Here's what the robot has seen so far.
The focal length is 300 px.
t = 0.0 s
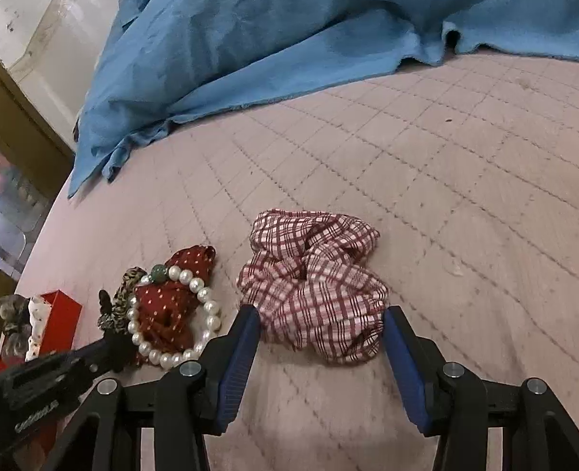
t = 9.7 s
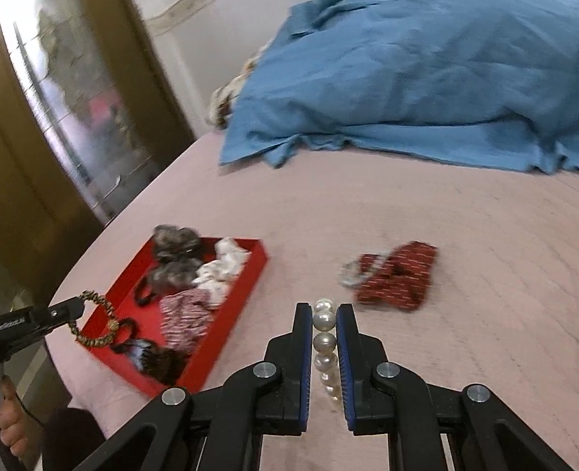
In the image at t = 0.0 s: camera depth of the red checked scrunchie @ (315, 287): 4.9 inches
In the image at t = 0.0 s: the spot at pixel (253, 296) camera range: 5.3 inches
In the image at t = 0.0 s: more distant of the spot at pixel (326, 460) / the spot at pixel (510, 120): The spot at pixel (510, 120)
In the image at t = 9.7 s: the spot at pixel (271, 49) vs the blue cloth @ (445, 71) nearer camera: The blue cloth @ (445, 71)
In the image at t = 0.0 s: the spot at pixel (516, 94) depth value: 6.4 inches
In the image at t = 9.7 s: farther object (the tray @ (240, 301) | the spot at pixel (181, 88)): The spot at pixel (181, 88)
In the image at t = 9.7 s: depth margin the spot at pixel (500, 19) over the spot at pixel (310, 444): 3.1 inches
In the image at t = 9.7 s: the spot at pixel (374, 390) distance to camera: 2.8 inches
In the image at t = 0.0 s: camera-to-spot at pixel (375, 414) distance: 4.2 inches
